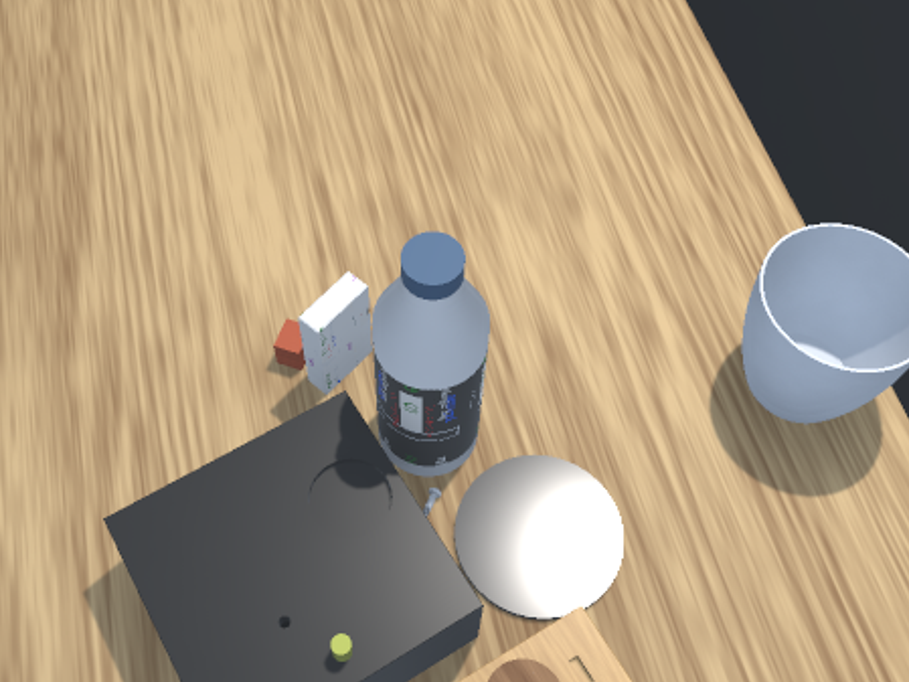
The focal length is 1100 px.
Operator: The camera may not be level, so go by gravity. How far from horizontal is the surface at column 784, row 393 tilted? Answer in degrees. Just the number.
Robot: 80
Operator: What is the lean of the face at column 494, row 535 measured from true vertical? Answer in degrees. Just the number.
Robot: 90
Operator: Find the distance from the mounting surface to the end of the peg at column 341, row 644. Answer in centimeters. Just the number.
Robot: 1.3
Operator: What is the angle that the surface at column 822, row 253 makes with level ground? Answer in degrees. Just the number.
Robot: 86
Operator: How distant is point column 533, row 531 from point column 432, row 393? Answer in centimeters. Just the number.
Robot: 12.3
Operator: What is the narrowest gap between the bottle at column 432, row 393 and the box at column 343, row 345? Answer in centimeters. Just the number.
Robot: 3.2
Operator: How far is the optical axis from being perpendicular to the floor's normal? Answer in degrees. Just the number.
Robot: 60
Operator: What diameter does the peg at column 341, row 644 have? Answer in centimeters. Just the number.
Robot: 1.0
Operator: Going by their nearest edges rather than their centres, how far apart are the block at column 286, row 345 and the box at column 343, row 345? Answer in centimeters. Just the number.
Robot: 0.8
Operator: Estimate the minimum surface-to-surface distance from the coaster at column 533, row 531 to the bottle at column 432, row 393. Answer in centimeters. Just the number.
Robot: 1.3
